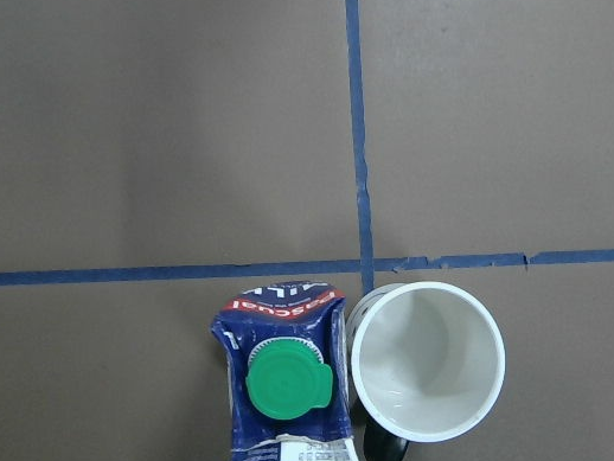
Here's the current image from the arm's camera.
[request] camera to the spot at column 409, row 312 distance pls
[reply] 42.6 centimeters.
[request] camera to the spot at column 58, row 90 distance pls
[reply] 42.5 centimeters.
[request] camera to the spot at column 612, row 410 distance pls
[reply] 42.9 centimeters.
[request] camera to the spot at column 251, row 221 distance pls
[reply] 42.6 centimeters.
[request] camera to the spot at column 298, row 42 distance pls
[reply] 43.6 centimeters.
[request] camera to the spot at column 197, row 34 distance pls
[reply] 43.3 centimeters.
